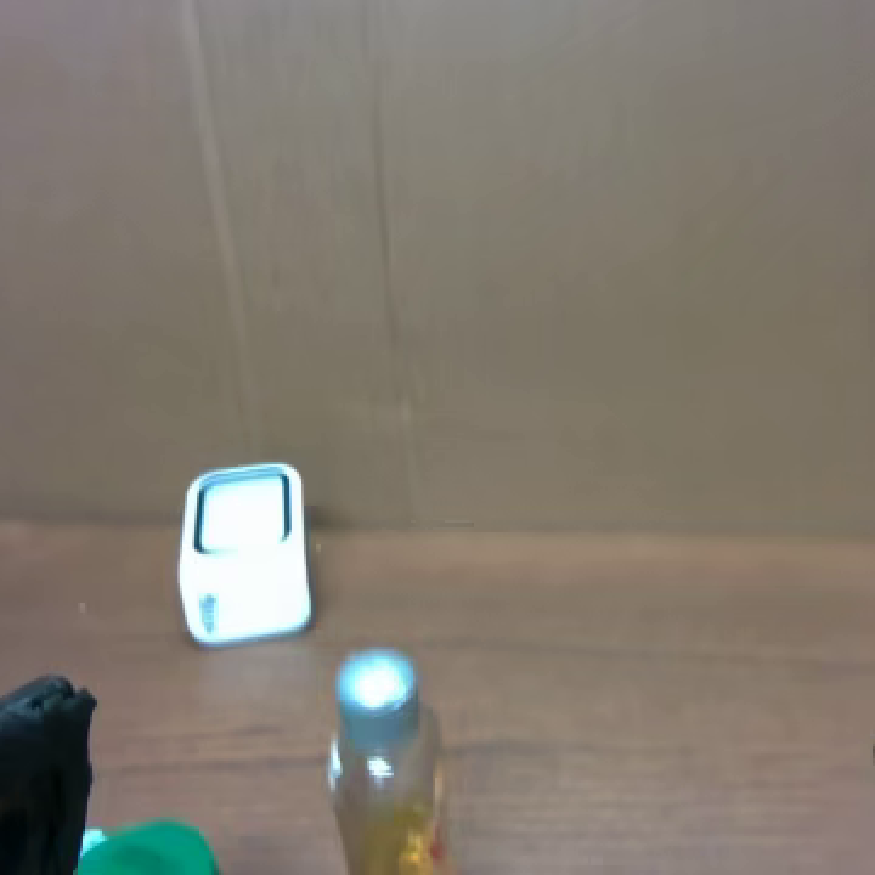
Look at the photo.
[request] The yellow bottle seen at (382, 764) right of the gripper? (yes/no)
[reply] no
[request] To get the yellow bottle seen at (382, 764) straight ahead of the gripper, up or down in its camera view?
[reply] down
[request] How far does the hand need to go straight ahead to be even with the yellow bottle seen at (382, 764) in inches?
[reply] 5.8
